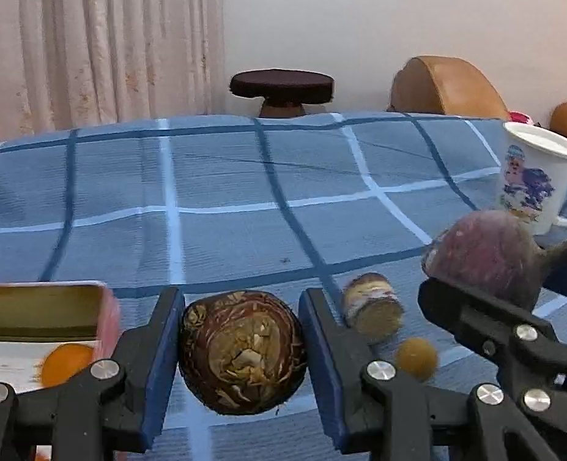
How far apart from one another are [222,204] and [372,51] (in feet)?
7.68

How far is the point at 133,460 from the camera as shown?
142 mm

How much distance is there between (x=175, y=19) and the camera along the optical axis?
5.921 feet

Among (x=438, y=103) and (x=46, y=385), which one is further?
(x=438, y=103)

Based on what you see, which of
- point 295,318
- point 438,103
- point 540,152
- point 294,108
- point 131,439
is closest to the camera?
point 131,439

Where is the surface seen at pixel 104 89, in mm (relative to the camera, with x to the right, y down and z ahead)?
(-716, -570, 1324)

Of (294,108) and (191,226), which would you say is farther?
(294,108)

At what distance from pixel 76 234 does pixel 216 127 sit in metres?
0.19

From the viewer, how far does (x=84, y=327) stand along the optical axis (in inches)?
7.70

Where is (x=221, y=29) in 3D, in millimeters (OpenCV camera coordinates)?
(-393, -1340, 2239)

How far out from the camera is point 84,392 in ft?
0.22

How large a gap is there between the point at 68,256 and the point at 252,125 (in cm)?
24.0

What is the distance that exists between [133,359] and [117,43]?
165.2 centimetres

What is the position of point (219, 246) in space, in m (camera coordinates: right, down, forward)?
(-0.051, 0.013, 0.296)

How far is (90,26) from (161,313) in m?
1.54

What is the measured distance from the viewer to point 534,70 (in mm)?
2026

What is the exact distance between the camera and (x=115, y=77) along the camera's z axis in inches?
54.70

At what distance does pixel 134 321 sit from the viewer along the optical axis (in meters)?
0.22

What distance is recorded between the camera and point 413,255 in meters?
0.30

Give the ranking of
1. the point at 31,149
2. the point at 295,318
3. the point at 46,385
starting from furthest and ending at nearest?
the point at 31,149 → the point at 46,385 → the point at 295,318

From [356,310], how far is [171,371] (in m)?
0.14

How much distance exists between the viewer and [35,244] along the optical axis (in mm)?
282

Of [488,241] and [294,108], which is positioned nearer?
[488,241]
